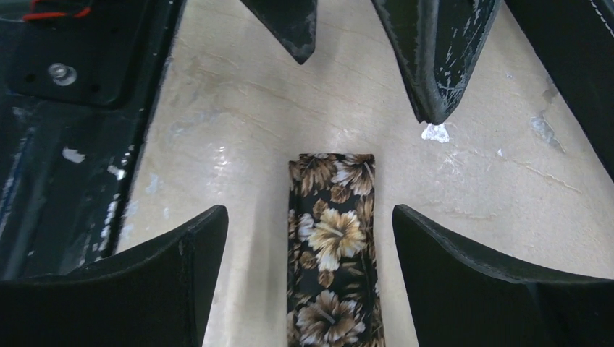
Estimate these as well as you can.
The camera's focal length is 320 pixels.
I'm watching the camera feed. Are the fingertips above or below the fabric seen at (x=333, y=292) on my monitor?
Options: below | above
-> above
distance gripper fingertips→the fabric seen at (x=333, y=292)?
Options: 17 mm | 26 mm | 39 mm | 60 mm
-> 39 mm
